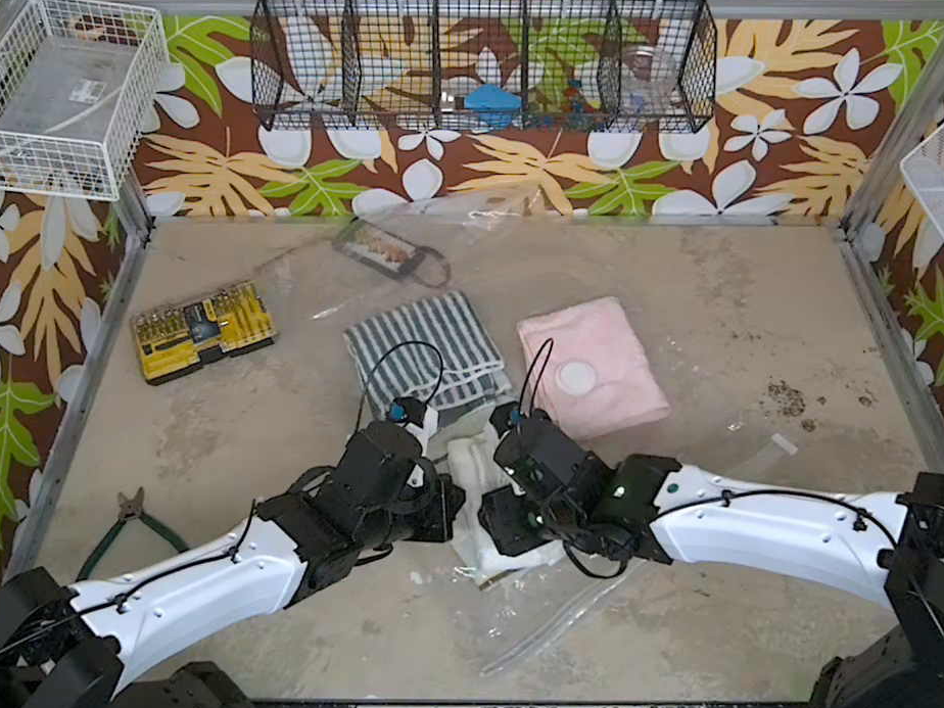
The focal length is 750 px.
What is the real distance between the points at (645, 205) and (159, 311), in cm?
78.3
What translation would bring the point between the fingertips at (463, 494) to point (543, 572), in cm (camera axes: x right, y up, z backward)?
9.3, -9.6, -1.9
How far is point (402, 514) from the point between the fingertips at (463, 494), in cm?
14.7
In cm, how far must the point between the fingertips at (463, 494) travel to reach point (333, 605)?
19.2
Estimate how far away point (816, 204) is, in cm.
125.8
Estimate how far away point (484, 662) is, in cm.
80.5
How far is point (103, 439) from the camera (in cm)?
101.7
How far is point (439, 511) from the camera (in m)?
0.75
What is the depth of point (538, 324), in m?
1.06
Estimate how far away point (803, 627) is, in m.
0.84
